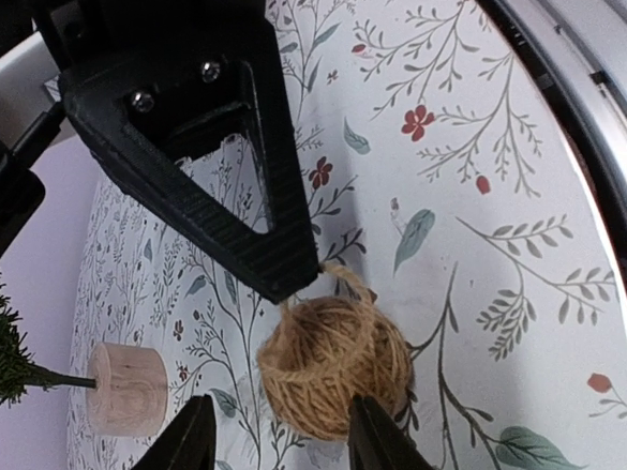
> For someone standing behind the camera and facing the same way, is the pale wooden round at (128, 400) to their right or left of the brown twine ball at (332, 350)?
Left.
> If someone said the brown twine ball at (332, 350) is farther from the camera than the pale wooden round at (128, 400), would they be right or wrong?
Wrong.
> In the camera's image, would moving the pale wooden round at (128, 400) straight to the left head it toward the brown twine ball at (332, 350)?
No.
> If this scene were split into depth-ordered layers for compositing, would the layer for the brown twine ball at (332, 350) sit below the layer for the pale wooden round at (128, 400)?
No.
